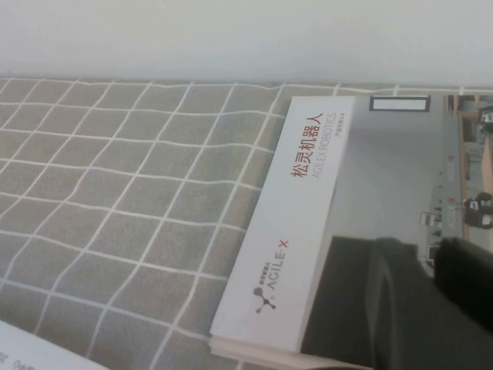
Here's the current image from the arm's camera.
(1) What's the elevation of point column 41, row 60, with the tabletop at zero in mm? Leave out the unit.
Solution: 18
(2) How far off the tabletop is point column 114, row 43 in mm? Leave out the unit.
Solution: 38
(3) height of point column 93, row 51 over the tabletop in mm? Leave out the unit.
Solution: 30
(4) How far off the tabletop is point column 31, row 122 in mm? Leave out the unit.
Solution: 0
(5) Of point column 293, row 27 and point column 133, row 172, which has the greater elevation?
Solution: point column 293, row 27
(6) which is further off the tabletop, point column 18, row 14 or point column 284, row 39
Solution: point column 18, row 14
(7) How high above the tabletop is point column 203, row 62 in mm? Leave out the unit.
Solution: 16
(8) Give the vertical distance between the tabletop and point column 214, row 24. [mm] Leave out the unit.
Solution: 55
